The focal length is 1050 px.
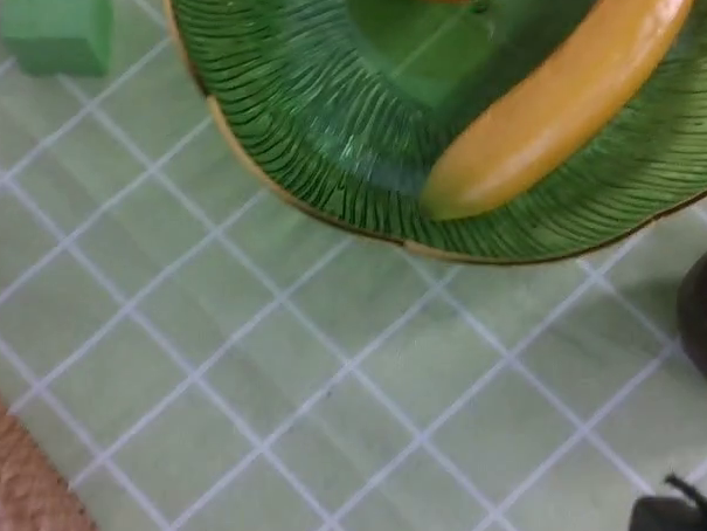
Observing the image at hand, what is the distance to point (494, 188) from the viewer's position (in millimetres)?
394

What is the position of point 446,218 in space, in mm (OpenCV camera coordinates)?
(35, -18, 403)

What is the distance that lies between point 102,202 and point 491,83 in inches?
6.65

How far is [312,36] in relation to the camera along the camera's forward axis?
43.8 cm

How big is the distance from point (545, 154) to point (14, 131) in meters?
0.227

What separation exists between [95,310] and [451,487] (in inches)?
6.36

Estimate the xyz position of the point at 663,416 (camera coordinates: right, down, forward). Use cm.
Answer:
(12.0, 5.9, 41.8)

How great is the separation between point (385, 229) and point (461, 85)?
0.075 m

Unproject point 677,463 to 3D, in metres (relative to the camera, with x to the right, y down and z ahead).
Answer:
(0.124, 0.076, 0.412)

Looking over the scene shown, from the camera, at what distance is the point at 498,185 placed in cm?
39.4

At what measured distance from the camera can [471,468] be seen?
41.1 centimetres

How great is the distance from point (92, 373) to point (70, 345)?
0.016 meters

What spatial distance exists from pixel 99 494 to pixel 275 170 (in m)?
0.144

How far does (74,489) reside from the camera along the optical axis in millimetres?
407

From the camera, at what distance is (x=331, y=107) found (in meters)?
0.428

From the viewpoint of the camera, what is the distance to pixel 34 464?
354mm

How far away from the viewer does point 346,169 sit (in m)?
0.414

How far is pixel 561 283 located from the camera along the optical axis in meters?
0.435
